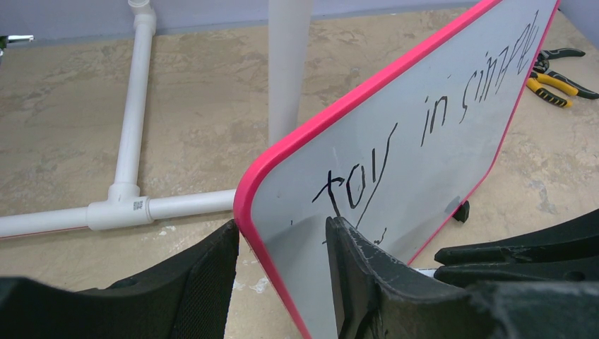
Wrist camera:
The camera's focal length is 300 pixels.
Operator: how much behind the surface at 470,61 is the surface at 74,149
[centimeters]
Robot: 21.3
Operator: what is distance of the surface at 55,169 to the camera
[centimeters]
Robot: 39.7
Operator: The surface at 241,39 or the surface at 239,171, which one's closer?
Robot: surface at 239,171
